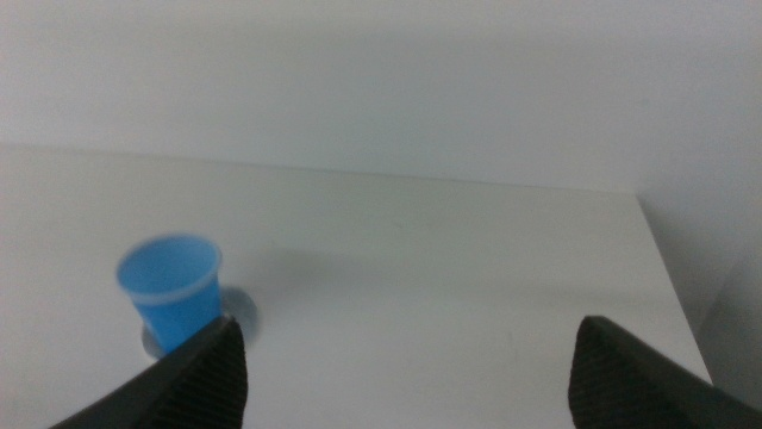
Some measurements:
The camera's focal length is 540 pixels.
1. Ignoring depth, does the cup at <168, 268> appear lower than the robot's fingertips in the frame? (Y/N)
N.
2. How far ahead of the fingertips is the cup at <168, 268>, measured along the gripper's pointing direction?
The cup at <168, 268> is 26.8 cm ahead.
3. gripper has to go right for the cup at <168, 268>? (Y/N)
N
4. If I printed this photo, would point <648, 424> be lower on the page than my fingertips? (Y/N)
Y.
